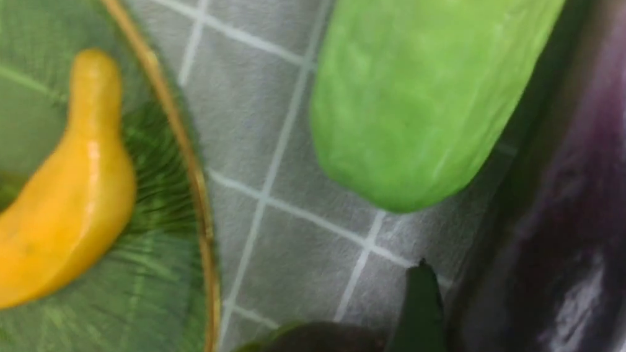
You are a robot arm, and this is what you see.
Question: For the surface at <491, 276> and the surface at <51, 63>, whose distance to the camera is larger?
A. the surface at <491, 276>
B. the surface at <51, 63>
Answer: B

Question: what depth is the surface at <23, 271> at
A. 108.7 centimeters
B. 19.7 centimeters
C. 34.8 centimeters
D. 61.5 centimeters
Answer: B

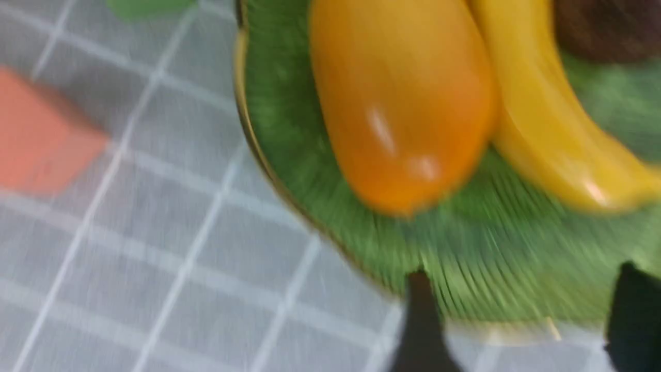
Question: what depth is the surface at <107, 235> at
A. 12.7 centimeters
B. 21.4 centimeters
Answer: B

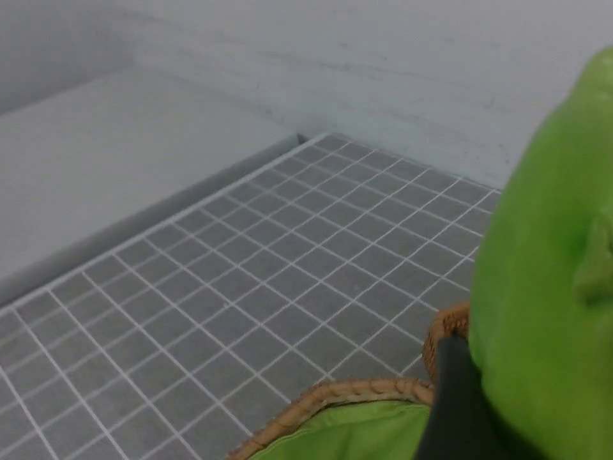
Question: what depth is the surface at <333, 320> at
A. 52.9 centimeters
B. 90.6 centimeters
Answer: A

